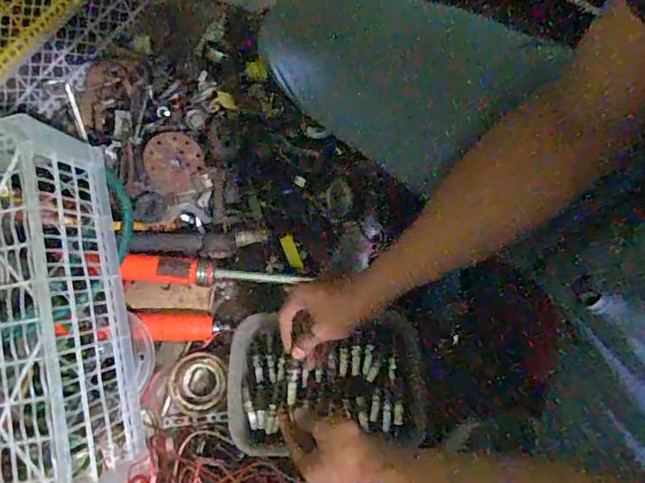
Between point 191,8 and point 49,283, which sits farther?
point 191,8

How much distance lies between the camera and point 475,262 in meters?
0.497

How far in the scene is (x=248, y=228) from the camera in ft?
2.478

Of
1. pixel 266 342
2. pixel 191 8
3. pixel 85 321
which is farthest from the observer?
pixel 191 8

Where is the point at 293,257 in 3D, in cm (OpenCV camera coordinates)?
(-4.2, 2.3, 71.9)

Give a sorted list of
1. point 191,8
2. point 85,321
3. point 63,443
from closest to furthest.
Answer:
point 63,443 < point 85,321 < point 191,8

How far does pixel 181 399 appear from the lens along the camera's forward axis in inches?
26.36

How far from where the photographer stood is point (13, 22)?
0.702m

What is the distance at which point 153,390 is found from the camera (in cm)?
70.4

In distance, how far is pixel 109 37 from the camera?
881 mm

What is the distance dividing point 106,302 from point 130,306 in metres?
0.131

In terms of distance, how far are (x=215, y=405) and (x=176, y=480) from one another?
3.94 inches

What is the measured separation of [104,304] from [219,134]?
0.979 ft

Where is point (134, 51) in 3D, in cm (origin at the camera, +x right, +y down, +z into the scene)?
(-36.4, -36.6, 93.3)

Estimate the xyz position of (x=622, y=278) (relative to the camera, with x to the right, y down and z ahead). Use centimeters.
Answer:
(25.1, 3.1, 43.4)

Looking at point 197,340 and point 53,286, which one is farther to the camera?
point 197,340

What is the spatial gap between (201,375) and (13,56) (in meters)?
0.564

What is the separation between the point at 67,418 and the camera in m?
0.492

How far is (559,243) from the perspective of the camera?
464 mm

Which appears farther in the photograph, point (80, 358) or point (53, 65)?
point (53, 65)

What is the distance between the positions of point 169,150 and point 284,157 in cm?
17.0

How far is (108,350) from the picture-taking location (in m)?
0.577

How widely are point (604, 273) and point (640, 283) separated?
0.027 metres
